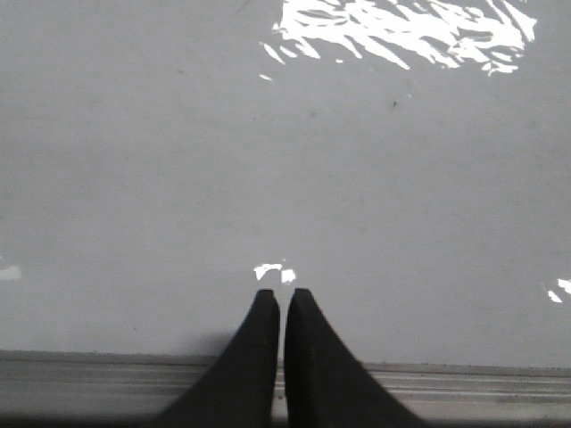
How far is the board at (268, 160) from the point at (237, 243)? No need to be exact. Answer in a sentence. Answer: The board at (268, 160) and the point at (237, 243) are 3 cm apart.
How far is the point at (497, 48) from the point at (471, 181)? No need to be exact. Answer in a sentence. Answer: The point at (497, 48) and the point at (471, 181) are 5 cm apart.
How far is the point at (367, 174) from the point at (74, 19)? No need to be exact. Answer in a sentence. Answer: The point at (367, 174) and the point at (74, 19) are 12 cm apart.
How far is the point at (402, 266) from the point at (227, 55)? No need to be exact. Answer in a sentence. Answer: The point at (402, 266) and the point at (227, 55) are 10 cm apart.
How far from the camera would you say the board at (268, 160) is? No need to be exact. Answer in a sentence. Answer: Measured from the camera, the board at (268, 160) is 16 cm away.
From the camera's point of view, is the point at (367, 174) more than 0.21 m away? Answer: no
